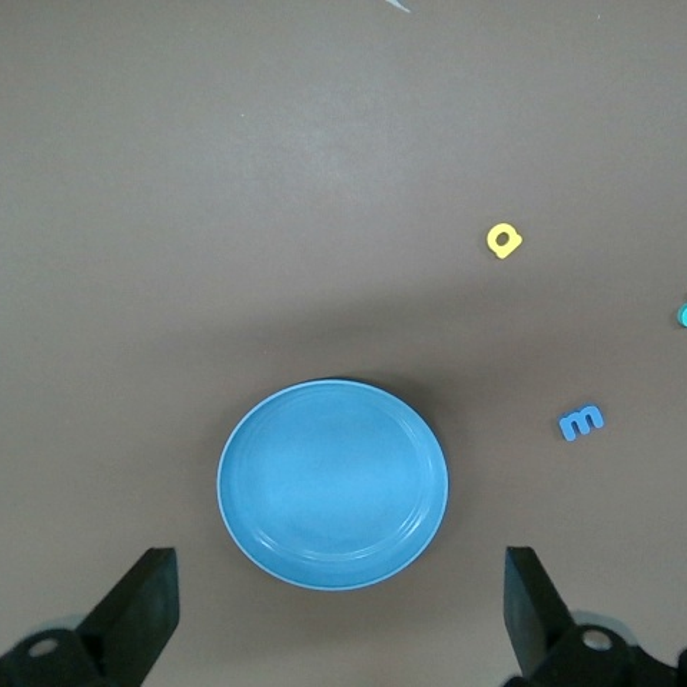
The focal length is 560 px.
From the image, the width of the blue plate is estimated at 197 mm.
